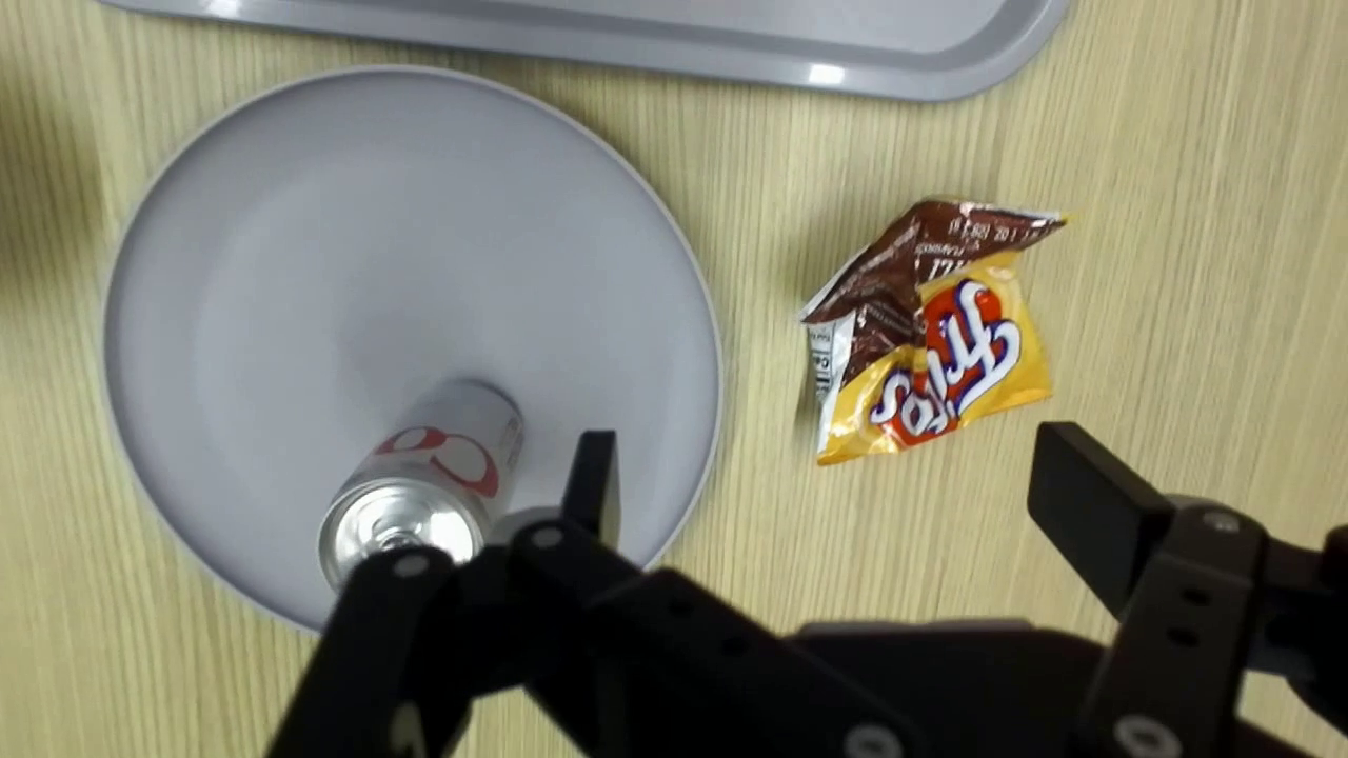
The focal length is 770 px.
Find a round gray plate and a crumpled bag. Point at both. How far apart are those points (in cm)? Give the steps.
Round gray plate: at (263, 231), depth ≈ 32.5 cm
Crumpled bag: at (959, 357), depth ≈ 33.9 cm
Offset in the image plane ≈ 30.4 cm
Depth offset = 33.9 − 32.5 = 1.4 cm
Distance = √(offset in the image plane² + depth offset²) = √(30.4² + 1.4²) = 30.4 cm
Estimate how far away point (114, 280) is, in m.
0.32
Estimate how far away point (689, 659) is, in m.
0.08
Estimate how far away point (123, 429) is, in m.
0.33
